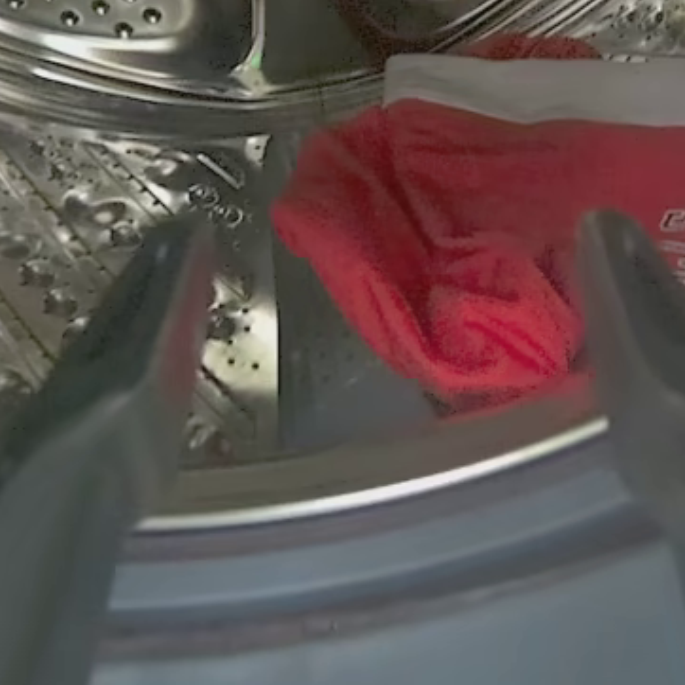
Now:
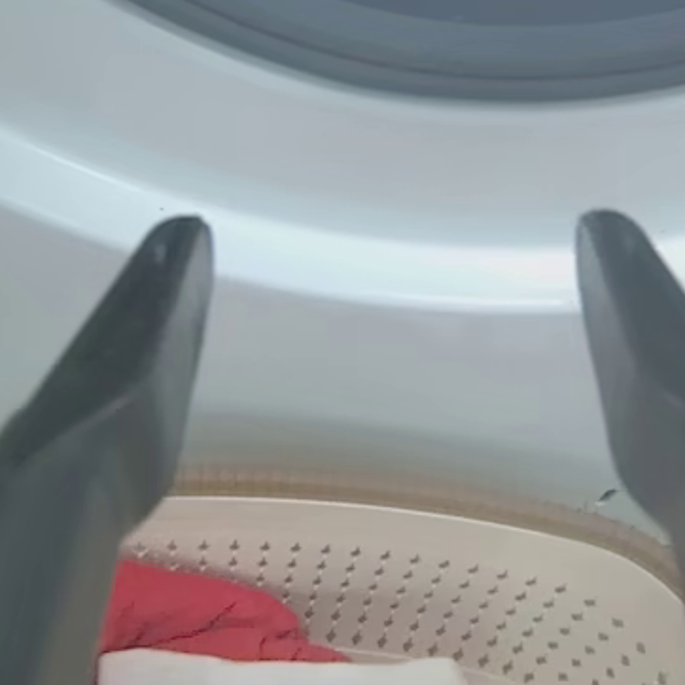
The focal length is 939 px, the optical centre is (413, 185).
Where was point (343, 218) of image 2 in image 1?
out of view
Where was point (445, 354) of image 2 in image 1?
out of view
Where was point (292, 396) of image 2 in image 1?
out of view
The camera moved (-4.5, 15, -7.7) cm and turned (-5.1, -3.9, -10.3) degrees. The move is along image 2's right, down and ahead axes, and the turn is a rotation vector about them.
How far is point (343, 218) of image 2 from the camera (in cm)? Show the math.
In image 1: out of view, so can't triangulate
Depth by eye ≈ 32.0 cm
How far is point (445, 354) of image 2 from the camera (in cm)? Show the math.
In image 1: out of view, so can't triangulate
Depth by eye ≈ 34.8 cm
